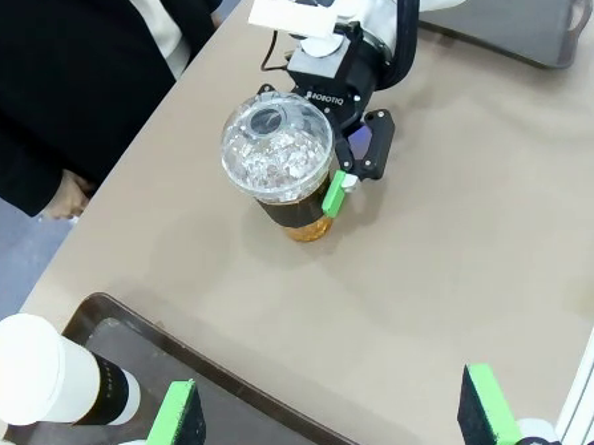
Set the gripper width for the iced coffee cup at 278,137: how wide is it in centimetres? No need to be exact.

8

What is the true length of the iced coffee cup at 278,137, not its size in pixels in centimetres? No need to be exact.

12

